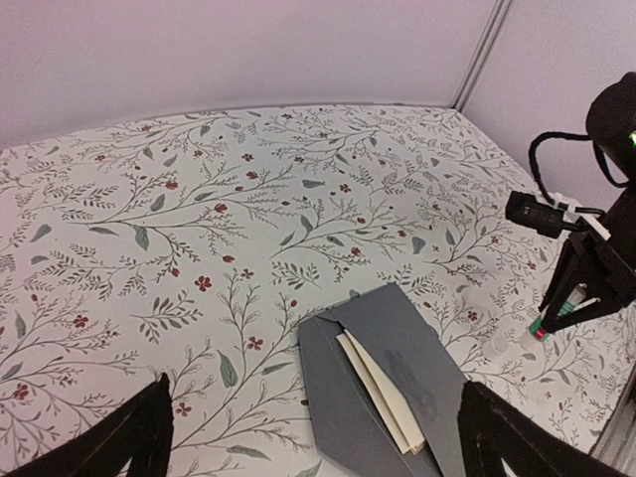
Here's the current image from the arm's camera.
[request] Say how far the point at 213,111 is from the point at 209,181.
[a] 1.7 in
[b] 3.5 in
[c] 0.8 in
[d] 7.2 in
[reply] [d] 7.2 in
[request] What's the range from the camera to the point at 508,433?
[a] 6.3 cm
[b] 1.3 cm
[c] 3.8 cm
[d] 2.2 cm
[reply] [a] 6.3 cm
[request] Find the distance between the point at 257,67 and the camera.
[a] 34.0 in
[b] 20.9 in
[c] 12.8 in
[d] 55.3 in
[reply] [b] 20.9 in
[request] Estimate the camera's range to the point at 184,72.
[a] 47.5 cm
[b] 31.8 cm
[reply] [a] 47.5 cm
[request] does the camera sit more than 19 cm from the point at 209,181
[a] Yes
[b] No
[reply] [a] Yes
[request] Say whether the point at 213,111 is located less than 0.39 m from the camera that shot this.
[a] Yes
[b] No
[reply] [b] No
